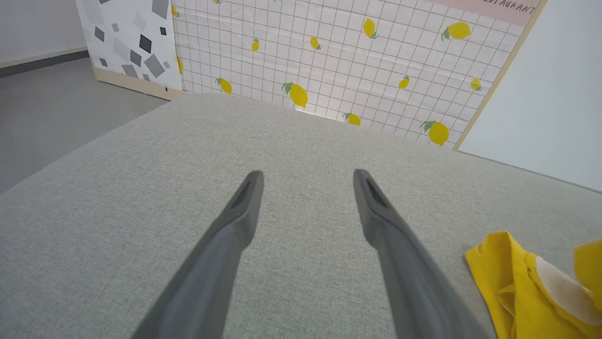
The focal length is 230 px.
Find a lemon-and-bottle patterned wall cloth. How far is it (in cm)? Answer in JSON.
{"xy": [387, 65], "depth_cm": 82.8}
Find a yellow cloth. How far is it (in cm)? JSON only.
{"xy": [540, 304], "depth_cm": 16.8}
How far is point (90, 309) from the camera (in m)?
0.155
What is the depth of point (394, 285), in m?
0.062
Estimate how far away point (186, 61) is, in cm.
101.1
